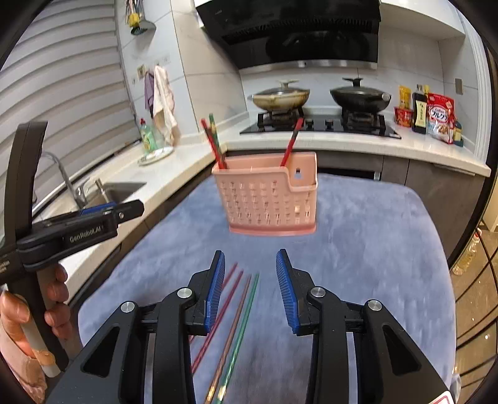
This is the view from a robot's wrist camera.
For the pink basket at column 267, row 198, the width is 17.9 cm.
Between the pink basket at column 267, row 198 and the green chopstick at column 229, row 370, the object deeper in the scene is the pink basket.
The z-distance from the camera to the red chopstick at column 298, row 126 is 31.6 cm.
